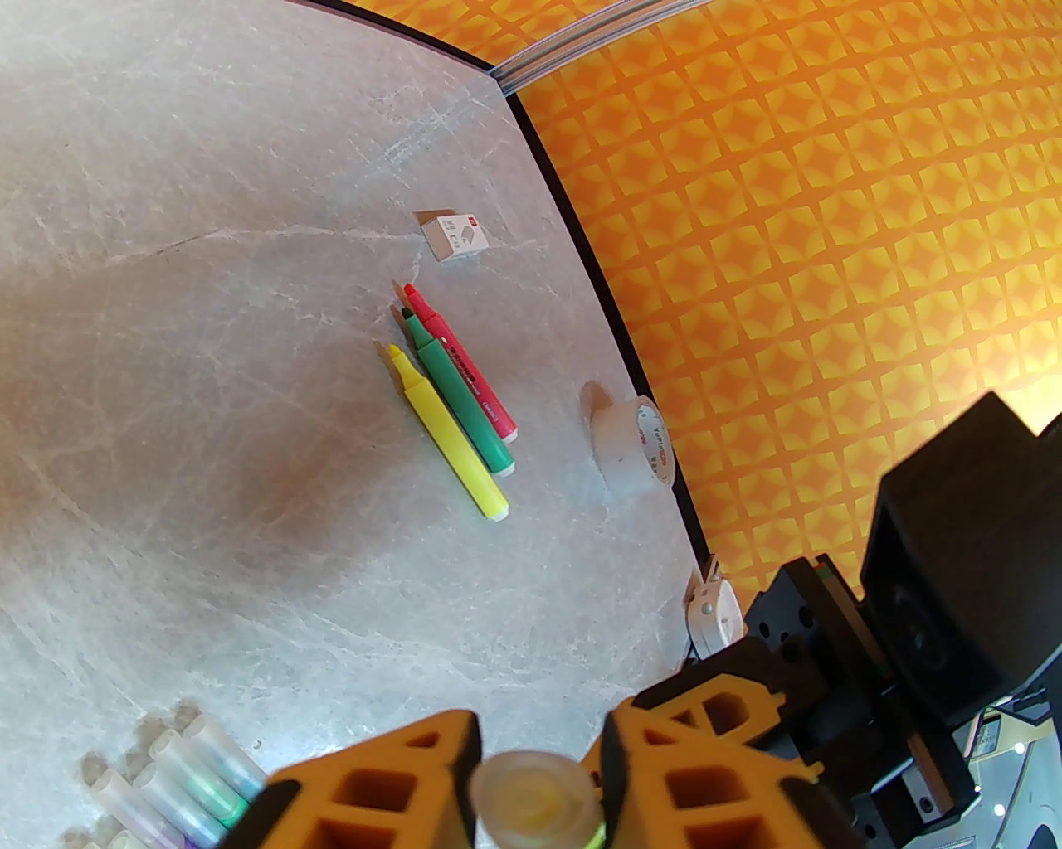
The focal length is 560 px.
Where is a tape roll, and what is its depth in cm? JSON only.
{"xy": [632, 443], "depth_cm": 48.3}
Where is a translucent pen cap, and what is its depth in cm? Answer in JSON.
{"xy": [208, 738], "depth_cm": 15.4}
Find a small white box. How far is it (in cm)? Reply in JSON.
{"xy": [451, 237], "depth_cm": 36.8}
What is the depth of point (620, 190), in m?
0.643
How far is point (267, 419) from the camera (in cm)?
22.8
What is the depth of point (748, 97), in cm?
53.3
